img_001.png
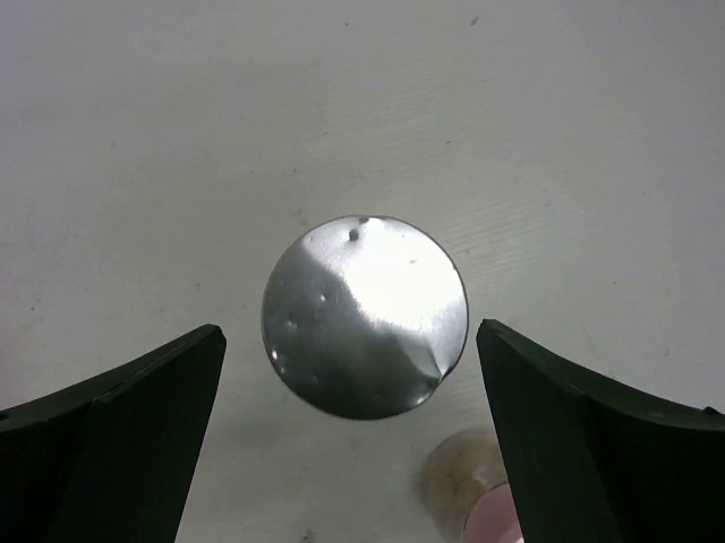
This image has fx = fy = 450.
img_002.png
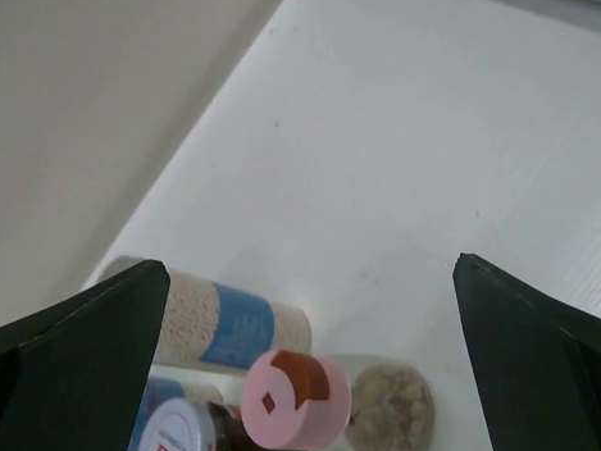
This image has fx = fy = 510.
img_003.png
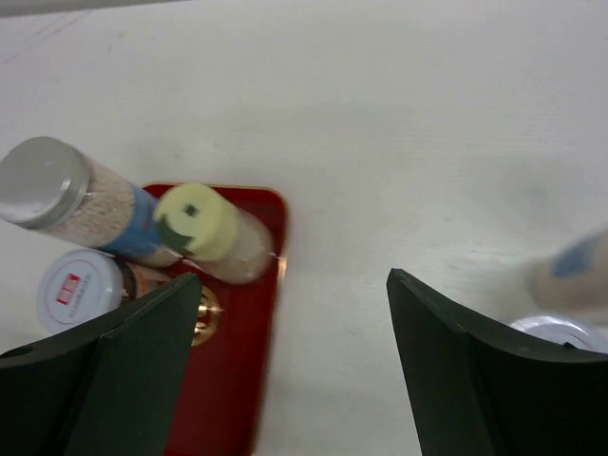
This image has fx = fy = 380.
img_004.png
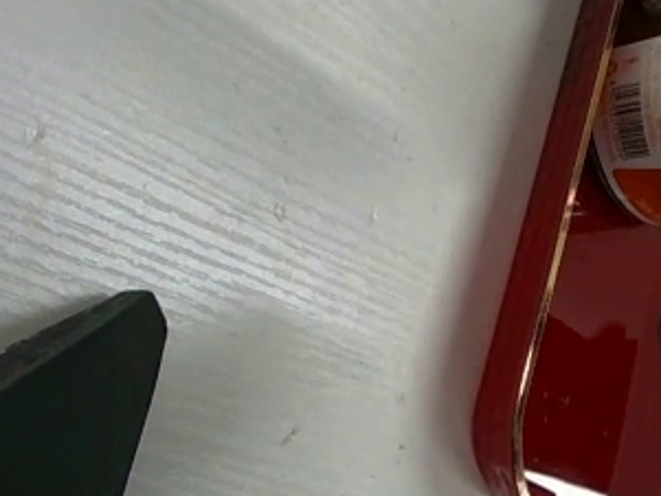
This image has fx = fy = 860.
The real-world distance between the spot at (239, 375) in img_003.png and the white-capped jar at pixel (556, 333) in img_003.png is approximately 23 cm.
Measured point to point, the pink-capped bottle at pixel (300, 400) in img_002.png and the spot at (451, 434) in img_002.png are 11 cm apart.
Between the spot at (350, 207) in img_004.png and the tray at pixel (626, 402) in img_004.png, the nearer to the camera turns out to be the spot at (350, 207) in img_004.png.
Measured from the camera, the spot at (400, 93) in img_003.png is 36 cm away.
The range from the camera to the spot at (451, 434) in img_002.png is 29 cm.
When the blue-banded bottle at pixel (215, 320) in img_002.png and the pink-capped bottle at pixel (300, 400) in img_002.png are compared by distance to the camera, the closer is the pink-capped bottle.
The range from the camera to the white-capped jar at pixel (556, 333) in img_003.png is 20 cm.
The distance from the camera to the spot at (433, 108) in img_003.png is 35 cm.
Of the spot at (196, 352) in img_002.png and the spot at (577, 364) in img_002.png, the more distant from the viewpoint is the spot at (196, 352) in img_002.png.
